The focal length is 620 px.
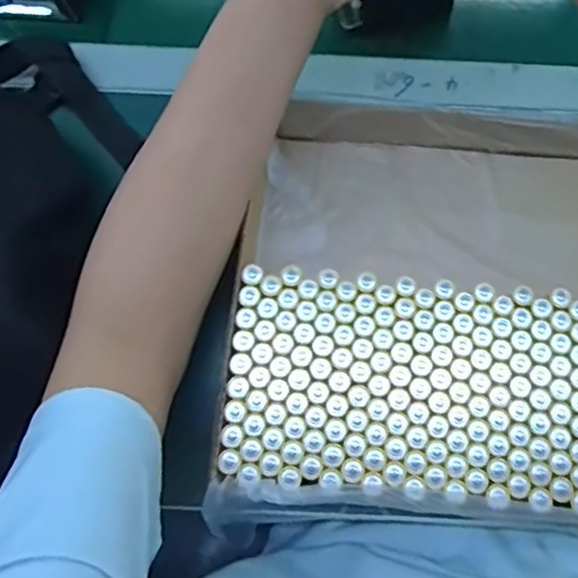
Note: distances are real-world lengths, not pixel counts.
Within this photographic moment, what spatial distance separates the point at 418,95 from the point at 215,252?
0.676ft

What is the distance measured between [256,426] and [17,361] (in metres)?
0.173

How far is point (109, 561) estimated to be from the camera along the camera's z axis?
30.6 centimetres

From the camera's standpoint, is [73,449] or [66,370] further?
[66,370]

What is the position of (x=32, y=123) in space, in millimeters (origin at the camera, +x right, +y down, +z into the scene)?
(-185, -123, 480)

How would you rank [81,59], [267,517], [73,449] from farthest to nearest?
[81,59] → [267,517] → [73,449]

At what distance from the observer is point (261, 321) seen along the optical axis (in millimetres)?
404

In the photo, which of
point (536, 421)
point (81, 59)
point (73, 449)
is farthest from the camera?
point (81, 59)

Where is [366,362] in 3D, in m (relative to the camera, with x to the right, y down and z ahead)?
(0.050, 0.045, 0.389)

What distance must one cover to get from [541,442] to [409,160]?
0.218 m

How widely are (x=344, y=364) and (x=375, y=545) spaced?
0.536 ft

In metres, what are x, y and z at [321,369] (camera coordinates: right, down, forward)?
(0.022, 0.049, 0.392)

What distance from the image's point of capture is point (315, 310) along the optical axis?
400 mm

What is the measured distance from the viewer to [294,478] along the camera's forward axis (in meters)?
0.383

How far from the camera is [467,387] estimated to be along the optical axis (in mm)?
378

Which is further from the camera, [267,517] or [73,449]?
[267,517]

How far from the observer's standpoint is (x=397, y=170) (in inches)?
18.05

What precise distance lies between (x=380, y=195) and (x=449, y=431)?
7.02 inches

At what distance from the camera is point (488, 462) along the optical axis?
0.368m

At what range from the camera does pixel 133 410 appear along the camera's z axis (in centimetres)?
35.2

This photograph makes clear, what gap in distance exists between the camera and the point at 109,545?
0.309m

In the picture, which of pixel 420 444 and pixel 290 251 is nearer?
pixel 420 444

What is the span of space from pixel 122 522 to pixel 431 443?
173 mm
